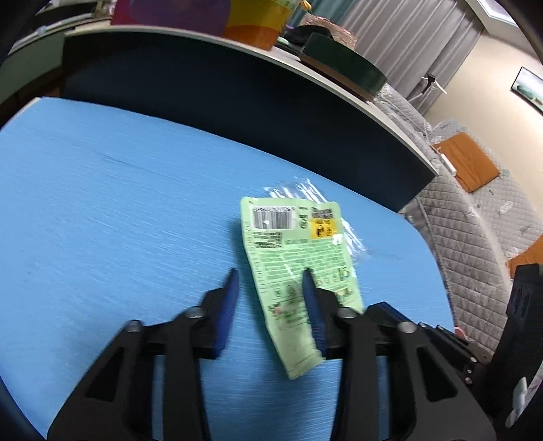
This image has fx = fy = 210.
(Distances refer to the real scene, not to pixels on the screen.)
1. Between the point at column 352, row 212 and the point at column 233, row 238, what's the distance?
149 millimetres
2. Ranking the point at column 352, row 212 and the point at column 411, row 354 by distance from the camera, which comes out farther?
the point at column 352, row 212
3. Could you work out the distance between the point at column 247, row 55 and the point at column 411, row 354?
238 millimetres
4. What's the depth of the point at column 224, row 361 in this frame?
92 millimetres
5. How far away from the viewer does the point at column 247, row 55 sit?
151 millimetres
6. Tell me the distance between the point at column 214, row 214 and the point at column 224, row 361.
99 millimetres
